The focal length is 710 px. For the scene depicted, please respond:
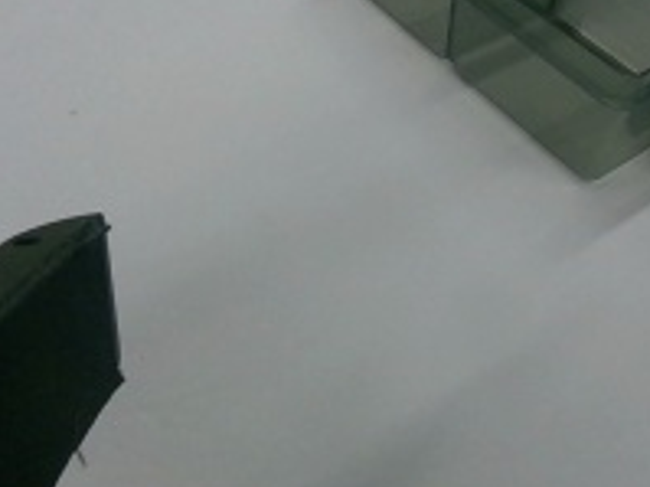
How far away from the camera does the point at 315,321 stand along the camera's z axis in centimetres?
17.6

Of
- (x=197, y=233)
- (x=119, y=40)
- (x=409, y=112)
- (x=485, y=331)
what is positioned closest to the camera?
(x=485, y=331)

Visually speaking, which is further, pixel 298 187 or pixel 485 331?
pixel 298 187

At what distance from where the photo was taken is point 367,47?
238 millimetres

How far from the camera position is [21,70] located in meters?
0.234

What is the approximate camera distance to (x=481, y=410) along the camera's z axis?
161 mm

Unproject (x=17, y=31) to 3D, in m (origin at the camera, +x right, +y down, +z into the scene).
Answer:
(-0.106, -0.074, 0.247)

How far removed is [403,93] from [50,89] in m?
0.112

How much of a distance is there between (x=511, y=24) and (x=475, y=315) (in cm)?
7.8

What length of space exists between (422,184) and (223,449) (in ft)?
0.295

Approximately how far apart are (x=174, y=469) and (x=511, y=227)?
104 mm

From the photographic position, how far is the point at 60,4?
25.6cm

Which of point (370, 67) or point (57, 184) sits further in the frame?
point (370, 67)

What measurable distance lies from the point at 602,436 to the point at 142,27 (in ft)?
0.637

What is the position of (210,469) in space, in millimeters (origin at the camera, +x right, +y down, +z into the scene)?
(-24, 47, 155)

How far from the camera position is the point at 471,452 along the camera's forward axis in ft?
0.510

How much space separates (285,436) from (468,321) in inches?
2.03

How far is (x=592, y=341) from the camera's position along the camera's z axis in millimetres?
170

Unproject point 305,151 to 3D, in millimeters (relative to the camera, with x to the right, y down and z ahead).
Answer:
(-5, -27, 210)

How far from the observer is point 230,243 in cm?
19.1

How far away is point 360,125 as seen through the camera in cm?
21.6

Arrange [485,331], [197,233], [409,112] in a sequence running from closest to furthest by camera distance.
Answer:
[485,331] → [197,233] → [409,112]

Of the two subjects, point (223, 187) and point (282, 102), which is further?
point (282, 102)
